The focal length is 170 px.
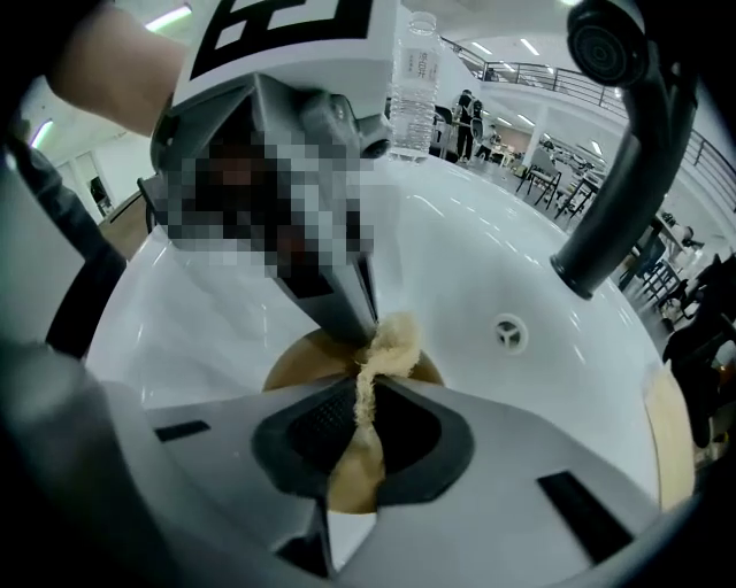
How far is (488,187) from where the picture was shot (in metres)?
0.17

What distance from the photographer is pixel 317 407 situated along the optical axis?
65 millimetres

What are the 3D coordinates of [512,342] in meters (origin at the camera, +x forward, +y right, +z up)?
(0.091, 0.093, -0.036)

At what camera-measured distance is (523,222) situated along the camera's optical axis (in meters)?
0.13

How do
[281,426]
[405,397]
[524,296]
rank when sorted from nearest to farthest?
[281,426], [405,397], [524,296]

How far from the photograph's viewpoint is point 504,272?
109mm

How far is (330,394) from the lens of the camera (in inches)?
3.01

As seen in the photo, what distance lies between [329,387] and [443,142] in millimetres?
1050

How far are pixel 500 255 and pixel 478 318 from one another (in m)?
0.05

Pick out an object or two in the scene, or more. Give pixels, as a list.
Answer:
- brown bowl [297,362]

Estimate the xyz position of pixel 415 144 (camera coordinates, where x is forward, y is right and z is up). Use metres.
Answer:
(0.199, 0.065, 0.205)

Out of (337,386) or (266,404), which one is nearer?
(266,404)

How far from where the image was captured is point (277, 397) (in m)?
0.07

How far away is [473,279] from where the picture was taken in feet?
0.41

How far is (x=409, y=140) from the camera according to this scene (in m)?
0.20

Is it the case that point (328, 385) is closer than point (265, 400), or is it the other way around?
point (265, 400)

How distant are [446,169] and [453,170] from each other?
1.0 centimetres

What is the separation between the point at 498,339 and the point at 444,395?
6.4cm
